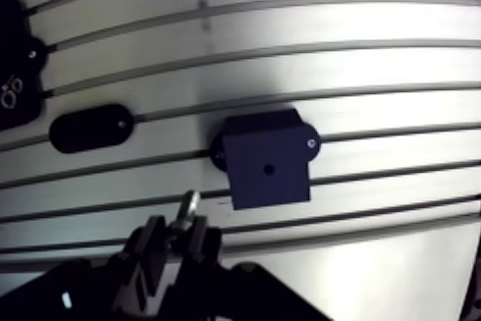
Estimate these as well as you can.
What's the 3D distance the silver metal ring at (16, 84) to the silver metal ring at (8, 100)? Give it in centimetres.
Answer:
2.3 cm
